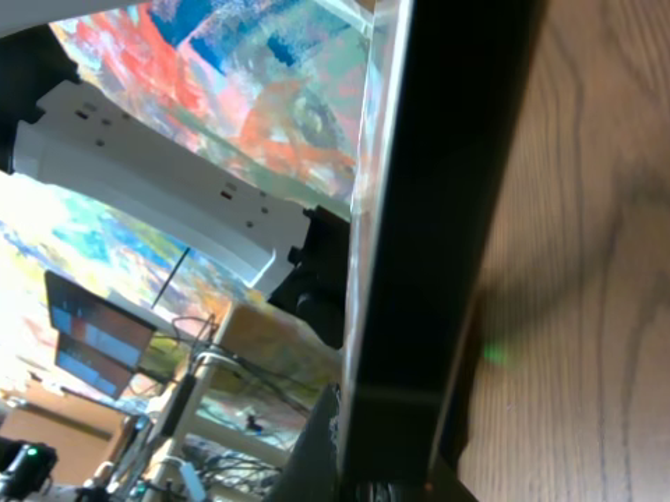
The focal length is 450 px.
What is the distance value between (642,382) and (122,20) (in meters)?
1.004

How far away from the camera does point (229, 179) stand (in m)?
0.329

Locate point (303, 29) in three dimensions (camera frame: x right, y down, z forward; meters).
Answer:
(-0.055, -0.392, 0.800)

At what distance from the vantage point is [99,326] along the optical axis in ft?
5.309

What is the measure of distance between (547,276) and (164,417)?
1385 millimetres

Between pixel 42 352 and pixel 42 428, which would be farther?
pixel 42 428

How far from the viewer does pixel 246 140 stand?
1009mm

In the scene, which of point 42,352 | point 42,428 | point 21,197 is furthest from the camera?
point 42,428

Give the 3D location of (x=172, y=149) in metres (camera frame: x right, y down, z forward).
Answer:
(-0.112, -0.070, 0.315)

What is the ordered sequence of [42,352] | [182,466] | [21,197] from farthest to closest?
[42,352] > [21,197] > [182,466]

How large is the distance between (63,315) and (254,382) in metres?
0.730

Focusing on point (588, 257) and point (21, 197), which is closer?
point (588, 257)

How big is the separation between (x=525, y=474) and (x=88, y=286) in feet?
5.836

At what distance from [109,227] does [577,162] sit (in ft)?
4.555

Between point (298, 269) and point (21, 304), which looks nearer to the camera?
point (298, 269)

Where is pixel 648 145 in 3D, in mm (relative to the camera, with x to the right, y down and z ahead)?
(219, -73, 308)

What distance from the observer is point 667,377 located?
0.226 m

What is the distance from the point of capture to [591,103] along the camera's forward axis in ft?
1.268

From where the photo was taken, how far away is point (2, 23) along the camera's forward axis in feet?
0.785

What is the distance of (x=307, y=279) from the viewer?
334mm

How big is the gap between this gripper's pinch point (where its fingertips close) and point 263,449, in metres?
1.669

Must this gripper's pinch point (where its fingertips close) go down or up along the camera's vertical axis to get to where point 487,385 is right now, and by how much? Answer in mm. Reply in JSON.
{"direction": "down", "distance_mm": 68}

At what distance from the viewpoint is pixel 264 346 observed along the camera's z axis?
150.3 centimetres

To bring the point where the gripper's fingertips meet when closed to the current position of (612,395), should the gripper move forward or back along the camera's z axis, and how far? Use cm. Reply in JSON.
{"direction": "forward", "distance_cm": 15.3}

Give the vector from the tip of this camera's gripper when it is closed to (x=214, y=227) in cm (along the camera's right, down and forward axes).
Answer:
(-8.4, -5.0, 21.7)

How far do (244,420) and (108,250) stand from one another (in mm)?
847

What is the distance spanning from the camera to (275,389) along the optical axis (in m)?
1.594
